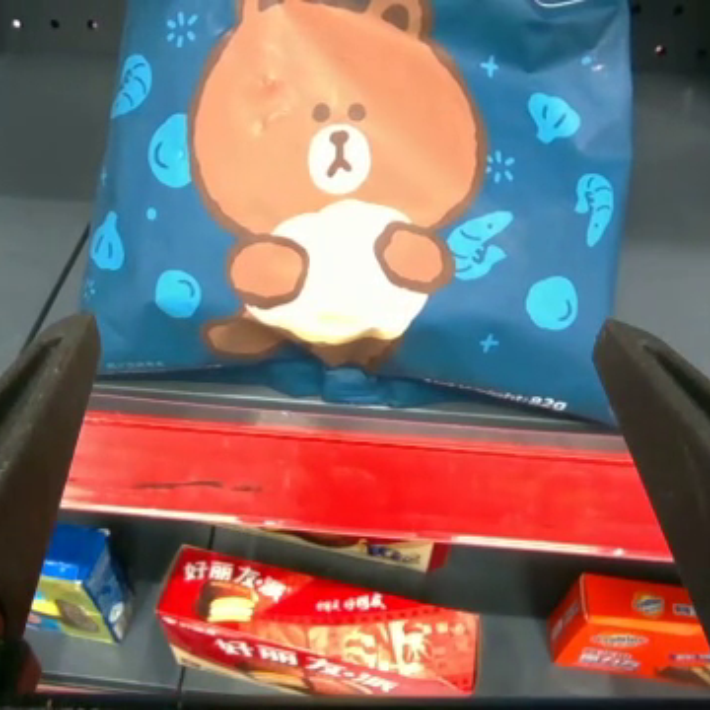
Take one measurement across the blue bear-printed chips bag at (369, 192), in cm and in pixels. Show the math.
Real span ≈ 16.4 cm
Edge pixels: (102, 174), (619, 210)
Span in pixels = √((619 - 102)² + (210 - 174)²) = 518 px
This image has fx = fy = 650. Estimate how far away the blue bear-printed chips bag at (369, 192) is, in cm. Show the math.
Distance from the camera = focal length × real span / span in pixels = 650 × 16.4 / 518 = 20.6 cm
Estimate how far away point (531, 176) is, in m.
0.196
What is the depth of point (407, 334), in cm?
19.7
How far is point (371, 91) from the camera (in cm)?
18.6
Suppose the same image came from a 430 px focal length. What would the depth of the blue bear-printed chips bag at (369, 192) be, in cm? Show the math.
Distance from the camera = focal length × real span / span in pixels = 430 × 16.4 / 518 = 13.6 cm
